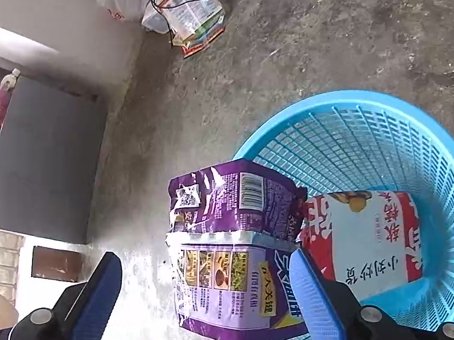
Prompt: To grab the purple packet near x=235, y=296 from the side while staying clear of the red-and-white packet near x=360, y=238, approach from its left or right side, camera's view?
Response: left

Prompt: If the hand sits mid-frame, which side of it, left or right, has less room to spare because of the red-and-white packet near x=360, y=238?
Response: right

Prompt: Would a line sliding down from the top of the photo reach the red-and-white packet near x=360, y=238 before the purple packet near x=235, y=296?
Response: yes

